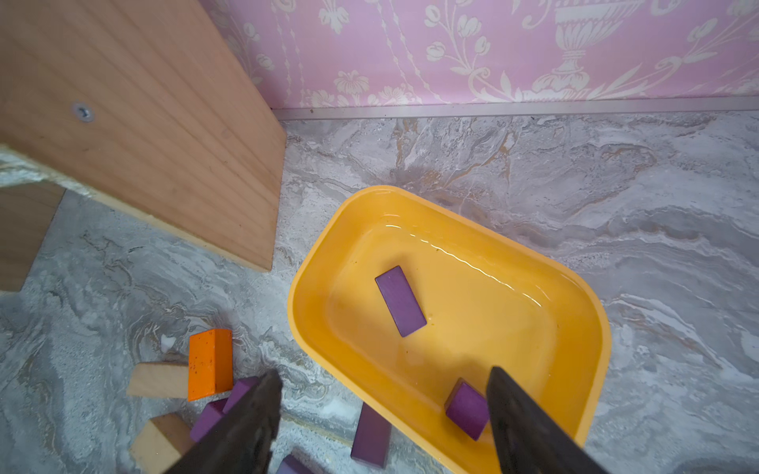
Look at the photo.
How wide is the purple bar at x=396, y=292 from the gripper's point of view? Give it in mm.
About 29 millimetres
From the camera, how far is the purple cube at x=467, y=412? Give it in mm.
About 220 millimetres
